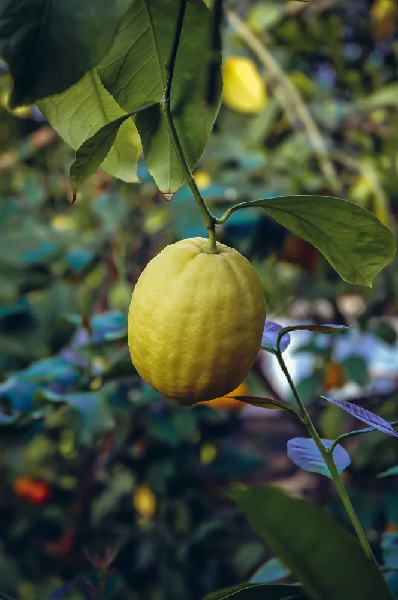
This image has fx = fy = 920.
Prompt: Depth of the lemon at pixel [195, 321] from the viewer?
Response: It's about 44.4 cm away.

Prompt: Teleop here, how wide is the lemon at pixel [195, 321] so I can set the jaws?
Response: I'd put it at 6.5 cm.

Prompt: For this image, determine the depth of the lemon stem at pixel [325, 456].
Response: The lemon stem at pixel [325, 456] sits about 47.0 cm away.

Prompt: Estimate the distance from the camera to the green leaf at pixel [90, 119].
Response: I'd estimate 48.1 cm.

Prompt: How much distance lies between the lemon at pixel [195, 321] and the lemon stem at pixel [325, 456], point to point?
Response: 10.0 cm or so.

